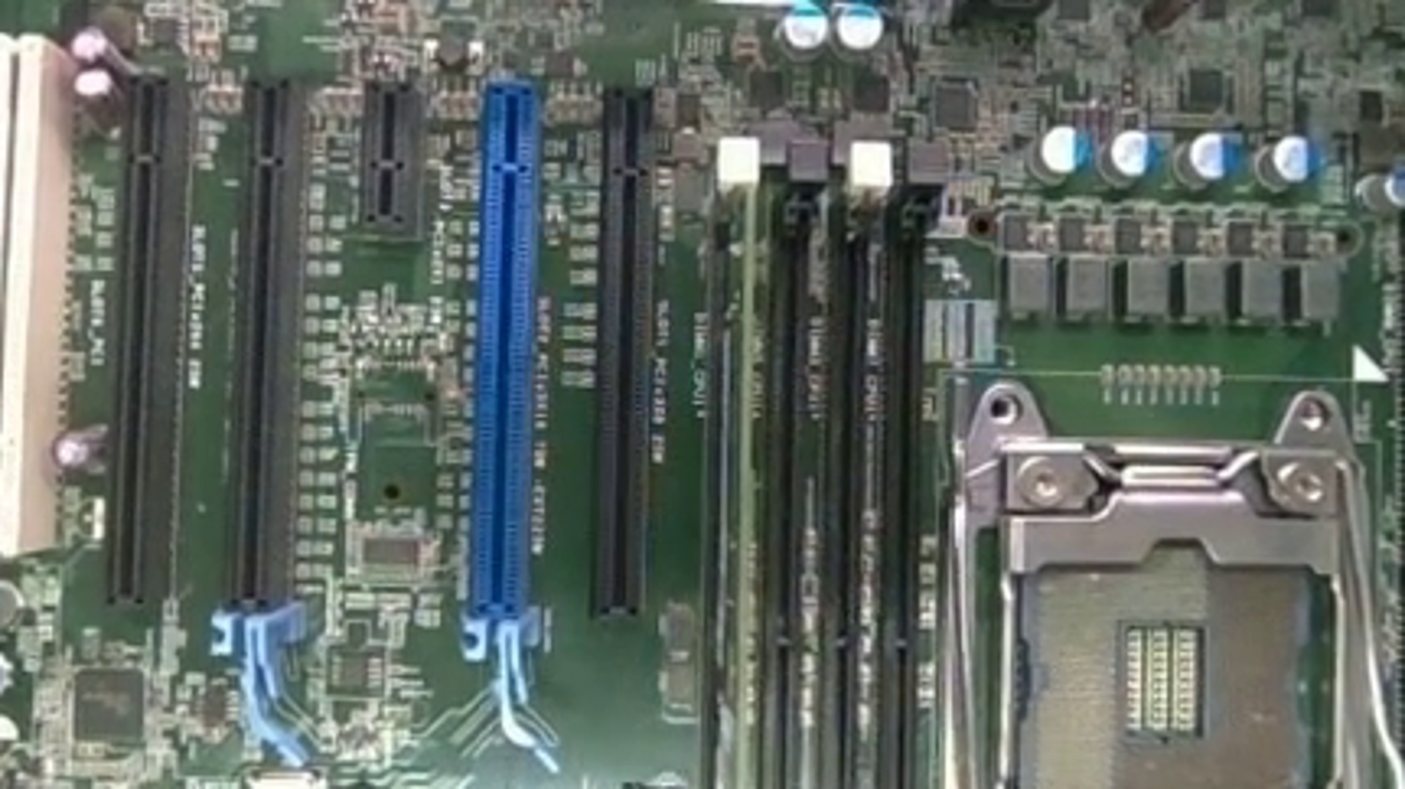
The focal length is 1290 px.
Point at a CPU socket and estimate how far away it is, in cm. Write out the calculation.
Pixel: (1162, 696)
Edge pixels: (939, 672), (1379, 686)
Apparent size = √((1379 − 939)² + (686 − 672)²) = 440 px
Actual size ≈ 8.0 cm
Depth = focal length × actual size ÷ apparent size = 1290 × 8.0 ÷ 440 = 23.5 cm
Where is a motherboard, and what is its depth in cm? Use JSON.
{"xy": [1054, 503], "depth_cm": 22.3}
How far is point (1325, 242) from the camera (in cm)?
23.2
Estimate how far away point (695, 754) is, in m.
0.22
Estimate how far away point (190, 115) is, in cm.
22.7
